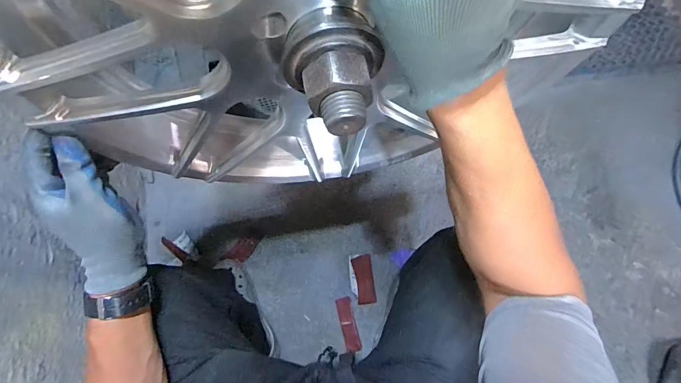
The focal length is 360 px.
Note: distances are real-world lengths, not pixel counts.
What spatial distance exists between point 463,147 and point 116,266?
339mm

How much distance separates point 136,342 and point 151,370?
39 millimetres

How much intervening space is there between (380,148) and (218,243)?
1.837ft

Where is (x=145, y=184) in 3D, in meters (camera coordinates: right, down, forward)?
(-0.526, -0.019, 0.961)

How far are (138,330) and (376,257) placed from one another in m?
0.613

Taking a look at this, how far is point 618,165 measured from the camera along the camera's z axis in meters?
0.958

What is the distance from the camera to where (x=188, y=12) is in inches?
9.60

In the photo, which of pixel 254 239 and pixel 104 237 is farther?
pixel 254 239

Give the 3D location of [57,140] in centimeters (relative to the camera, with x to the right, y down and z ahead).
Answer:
(-26.6, -4.8, 33.5)

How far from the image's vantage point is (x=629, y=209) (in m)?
0.914

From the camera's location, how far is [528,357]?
26.7 centimetres

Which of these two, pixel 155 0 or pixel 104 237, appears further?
pixel 104 237

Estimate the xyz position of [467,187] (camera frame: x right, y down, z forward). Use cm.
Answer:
(9.6, -0.3, 27.1)

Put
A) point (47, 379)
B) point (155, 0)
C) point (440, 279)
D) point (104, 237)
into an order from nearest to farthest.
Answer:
point (155, 0)
point (104, 237)
point (440, 279)
point (47, 379)

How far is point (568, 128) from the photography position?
39.84 inches

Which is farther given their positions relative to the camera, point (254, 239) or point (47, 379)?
point (254, 239)

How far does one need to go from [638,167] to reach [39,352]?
1.359m

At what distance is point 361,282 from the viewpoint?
0.884 meters

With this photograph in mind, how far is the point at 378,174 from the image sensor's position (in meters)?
1.005

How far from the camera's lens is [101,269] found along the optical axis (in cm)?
34.4

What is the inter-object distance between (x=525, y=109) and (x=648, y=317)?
1.964 feet

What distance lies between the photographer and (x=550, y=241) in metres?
0.296

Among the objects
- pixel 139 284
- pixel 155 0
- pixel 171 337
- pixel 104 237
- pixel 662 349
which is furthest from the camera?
pixel 662 349
